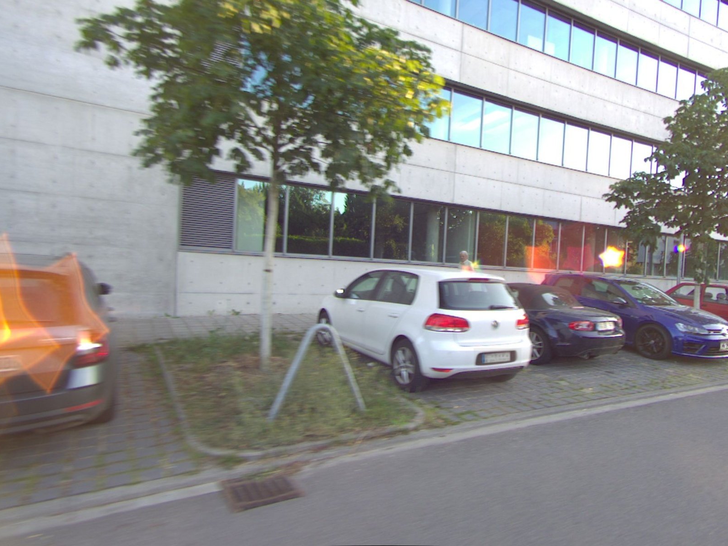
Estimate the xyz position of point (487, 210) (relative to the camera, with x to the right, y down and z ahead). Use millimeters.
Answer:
(4056, -1965, 14464)

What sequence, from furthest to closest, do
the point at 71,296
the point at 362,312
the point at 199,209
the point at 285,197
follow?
the point at 285,197, the point at 199,209, the point at 362,312, the point at 71,296

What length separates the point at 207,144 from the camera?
4.76 meters

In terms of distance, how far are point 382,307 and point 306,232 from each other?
28882 millimetres

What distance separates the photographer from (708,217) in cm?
1005

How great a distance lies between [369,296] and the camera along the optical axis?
6354 mm

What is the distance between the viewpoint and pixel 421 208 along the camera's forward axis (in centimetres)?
1875

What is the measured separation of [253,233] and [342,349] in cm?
2330

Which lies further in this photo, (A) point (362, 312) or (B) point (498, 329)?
(A) point (362, 312)

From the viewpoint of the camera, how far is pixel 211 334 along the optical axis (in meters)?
7.24

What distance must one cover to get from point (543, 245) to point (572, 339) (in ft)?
136

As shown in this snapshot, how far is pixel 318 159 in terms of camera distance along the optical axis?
18.6 feet

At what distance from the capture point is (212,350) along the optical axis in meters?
6.47

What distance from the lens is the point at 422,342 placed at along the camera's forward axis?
203 inches

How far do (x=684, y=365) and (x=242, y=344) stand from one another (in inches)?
295

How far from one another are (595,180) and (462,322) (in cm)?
1377

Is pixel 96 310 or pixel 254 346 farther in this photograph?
pixel 254 346

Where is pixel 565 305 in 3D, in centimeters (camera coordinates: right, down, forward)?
(343, 54, 744)

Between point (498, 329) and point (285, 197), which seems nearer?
point (498, 329)

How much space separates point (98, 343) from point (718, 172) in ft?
39.9

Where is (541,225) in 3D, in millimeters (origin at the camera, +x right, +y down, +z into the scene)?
(18362, -4736, 45470)

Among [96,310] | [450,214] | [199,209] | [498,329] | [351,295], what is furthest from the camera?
[450,214]

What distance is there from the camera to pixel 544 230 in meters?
45.8
